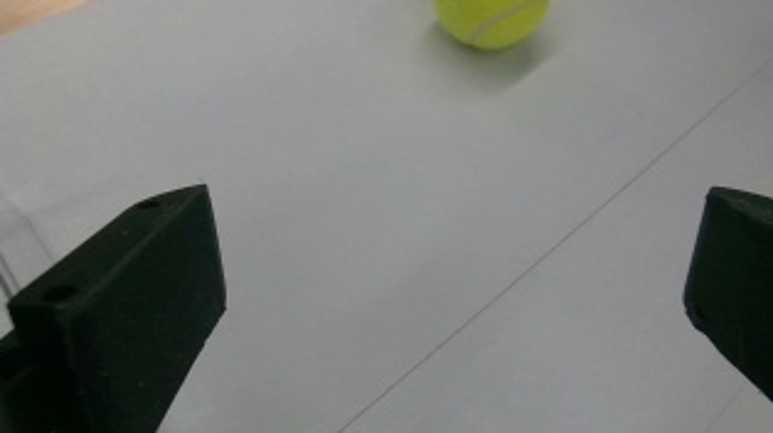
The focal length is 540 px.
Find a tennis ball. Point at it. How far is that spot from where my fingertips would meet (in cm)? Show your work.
Where the fingertips would meet: at (444, 235), depth ≈ 10.8 cm
Tennis ball: at (493, 1), depth ≈ 26.4 cm
Ahead = object depth - fingertip depth = 26.4 - 10.8 = 15.6 cm
Right of the fingertips ≈ 3.1 cm
Down from the fingertips ≈ -12.3 cm
Total distance = √(ahead² + right² + down²) = √(15.6² + 3.1² + (-12.3)²) = 20.1 cm
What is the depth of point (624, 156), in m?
0.271
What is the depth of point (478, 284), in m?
0.230
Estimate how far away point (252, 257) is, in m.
0.231
